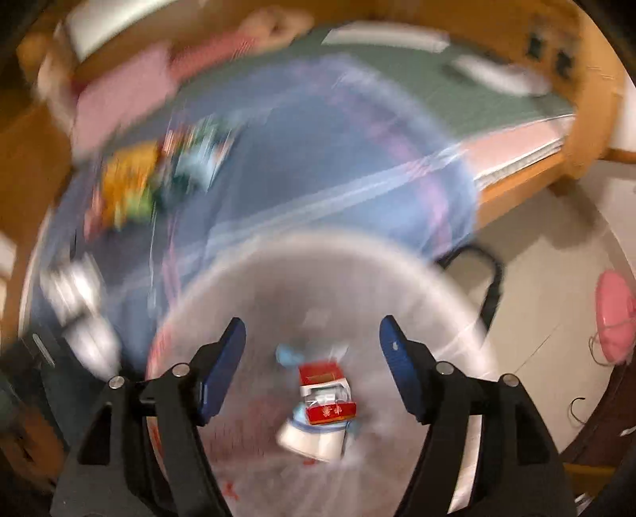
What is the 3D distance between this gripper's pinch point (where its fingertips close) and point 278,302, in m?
0.115

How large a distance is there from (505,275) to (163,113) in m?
1.176

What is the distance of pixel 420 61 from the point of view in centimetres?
51.4

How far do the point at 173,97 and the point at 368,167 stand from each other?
883 millimetres

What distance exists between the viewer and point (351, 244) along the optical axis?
0.611 ft

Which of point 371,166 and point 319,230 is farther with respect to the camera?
point 371,166

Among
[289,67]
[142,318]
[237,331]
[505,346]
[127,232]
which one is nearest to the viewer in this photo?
[237,331]

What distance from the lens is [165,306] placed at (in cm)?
24.6

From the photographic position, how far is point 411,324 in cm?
17.7

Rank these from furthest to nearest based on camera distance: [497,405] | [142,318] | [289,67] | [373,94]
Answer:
[289,67], [373,94], [142,318], [497,405]

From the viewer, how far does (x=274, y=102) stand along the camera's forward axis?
432 mm

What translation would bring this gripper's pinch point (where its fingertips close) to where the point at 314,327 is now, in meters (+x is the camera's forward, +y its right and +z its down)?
(0.114, -0.002, 0.034)

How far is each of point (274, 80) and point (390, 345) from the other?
66.4 centimetres

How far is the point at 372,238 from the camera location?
262mm

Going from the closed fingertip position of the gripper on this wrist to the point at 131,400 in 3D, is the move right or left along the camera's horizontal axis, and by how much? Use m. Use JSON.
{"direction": "left", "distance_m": 0.060}

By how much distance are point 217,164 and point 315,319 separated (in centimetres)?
26.1

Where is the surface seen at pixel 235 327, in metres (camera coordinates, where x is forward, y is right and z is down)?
(0.103, -0.036, 0.031)

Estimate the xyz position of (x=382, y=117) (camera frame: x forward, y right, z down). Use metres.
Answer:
(0.345, 0.111, -0.232)

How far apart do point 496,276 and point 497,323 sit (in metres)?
0.270

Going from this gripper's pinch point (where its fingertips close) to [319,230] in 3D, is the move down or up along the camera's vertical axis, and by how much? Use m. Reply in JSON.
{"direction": "up", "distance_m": 0.066}

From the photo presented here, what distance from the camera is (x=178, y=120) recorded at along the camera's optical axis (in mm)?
512

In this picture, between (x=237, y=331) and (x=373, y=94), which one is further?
(x=373, y=94)

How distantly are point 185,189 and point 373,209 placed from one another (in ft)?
0.837

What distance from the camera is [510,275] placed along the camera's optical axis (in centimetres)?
53.1

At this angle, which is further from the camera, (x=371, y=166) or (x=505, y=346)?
(x=505, y=346)

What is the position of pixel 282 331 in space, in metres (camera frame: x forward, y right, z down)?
(0.248, -0.035, 0.077)

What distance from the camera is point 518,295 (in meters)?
0.499
